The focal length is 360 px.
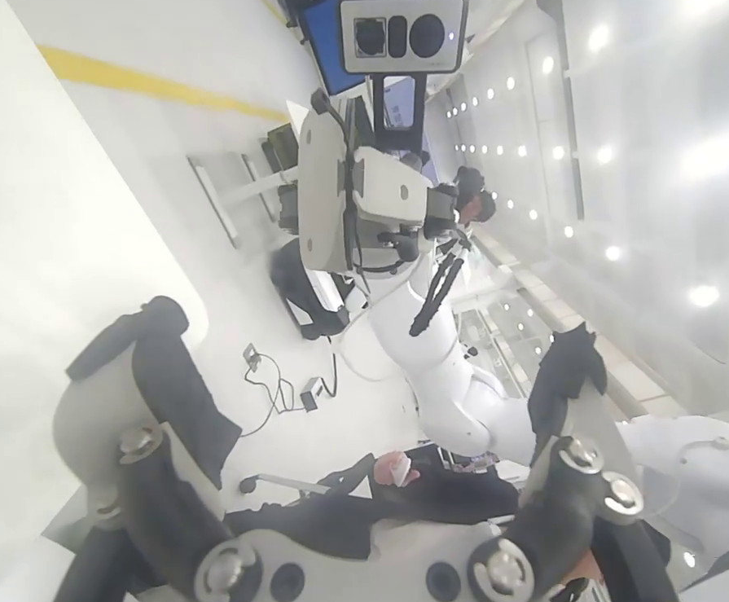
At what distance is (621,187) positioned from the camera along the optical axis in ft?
14.49

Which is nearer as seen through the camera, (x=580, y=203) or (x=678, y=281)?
(x=678, y=281)

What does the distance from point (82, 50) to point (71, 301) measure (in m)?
1.68

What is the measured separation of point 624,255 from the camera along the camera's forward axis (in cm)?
461.1

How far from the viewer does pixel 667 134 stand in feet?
12.18

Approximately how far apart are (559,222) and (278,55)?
178.58 inches

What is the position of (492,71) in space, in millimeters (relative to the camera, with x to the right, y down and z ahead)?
(2104, -3705, 6128)

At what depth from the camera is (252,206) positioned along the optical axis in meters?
2.47

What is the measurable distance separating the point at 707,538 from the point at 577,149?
18.913 feet

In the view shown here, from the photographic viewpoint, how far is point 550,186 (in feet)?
18.78

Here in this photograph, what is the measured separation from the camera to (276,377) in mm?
2054

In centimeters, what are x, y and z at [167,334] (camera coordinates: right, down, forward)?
(-5.0, 0.9, 9.5)

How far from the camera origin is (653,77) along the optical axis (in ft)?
12.20

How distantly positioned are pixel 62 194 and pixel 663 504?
73.4 centimetres

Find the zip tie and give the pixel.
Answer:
[436, 296]

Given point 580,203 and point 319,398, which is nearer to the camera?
point 319,398

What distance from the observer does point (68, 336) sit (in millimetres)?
363

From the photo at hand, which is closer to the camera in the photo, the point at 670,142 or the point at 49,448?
the point at 49,448
